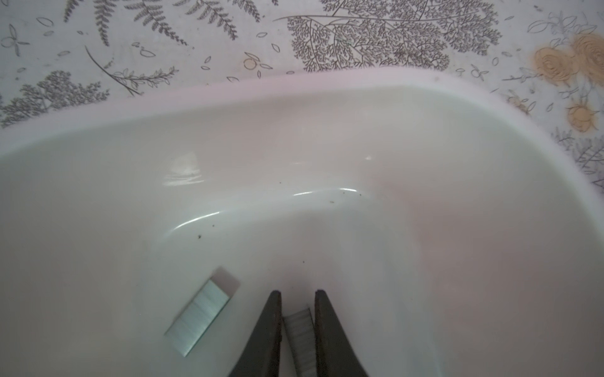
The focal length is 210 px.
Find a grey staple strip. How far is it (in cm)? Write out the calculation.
Location: (192, 324)
Endpoints: (185, 308), (208, 326)
Size in pixels = √((208 - 185)² + (326 - 308)²) = 29 px
True size ≈ 1.2 cm
Distance = focal length · true size / size in pixels = 210 · 1.2 / 29 = 8.7 cm
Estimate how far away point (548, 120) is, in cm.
13.9
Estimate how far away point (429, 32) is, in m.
0.146
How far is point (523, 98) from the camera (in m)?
0.141
